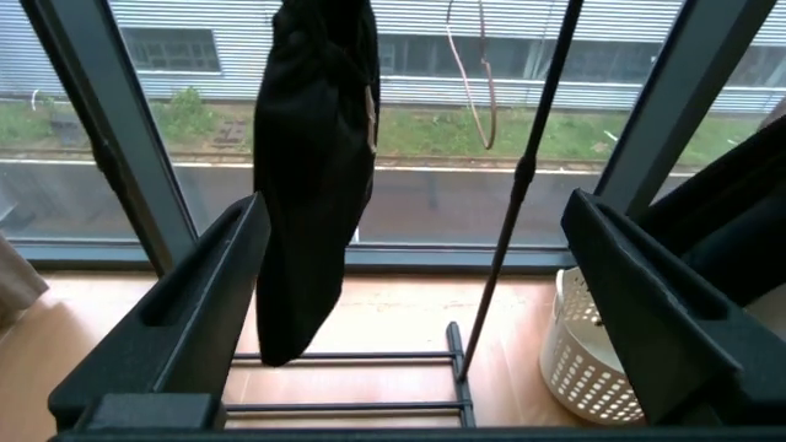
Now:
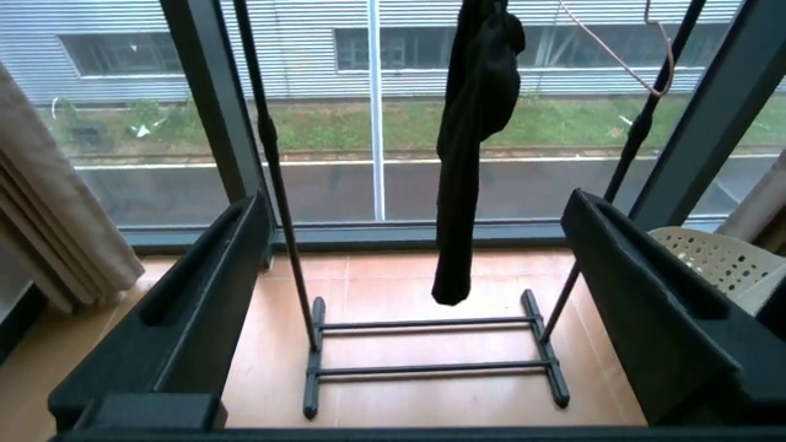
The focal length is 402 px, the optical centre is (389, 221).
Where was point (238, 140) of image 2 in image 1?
[141, 156]
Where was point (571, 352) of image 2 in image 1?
[491, 393]
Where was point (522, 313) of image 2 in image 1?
[445, 348]
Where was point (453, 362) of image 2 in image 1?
[364, 401]
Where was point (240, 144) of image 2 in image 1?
[143, 159]
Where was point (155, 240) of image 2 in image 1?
[67, 254]
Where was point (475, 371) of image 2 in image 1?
[386, 411]
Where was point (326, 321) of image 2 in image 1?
[237, 349]
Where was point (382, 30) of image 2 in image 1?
hidden
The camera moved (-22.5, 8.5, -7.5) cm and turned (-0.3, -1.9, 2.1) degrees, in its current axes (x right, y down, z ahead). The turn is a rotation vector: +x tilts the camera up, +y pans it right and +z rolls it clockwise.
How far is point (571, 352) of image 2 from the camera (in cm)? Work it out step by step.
In image 1: (491, 393)
Lens distortion: small
Corrected for the turn = (491, 393) rotated by (0.3, 1.9, -2.1) degrees = (511, 388)
Shift in x = 511 - 571 = -60 px
Pixels from centre = 511 - 389 = 122 px
Depth = (focal length · move right - pixels from centre · move ahead) / shift = (402 · (-22.5) - 122 · (-7.5)) / (-60) = (-9045 - (-915)) / (-60) = -8130 / (-60) = 135.5 cm
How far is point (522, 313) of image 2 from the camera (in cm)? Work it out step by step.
In image 1: (445, 348)
Lens distortion: small
Corrected for the turn = (445, 348) rotated by (0.3, 1.9, -2.1) degrees = (463, 344)
Shift in x = 463 - 522 = -59 px
Pixels from centre = 463 - 389 = 74 px
Depth = (focal length · move right - pixels from centre · move ahead) / shift = (402 · (-22.5) - 74 · (-7.5)) / (-59) = (-9045 - (-555)) / (-59) = -8490 / (-59) = 143.9 cm
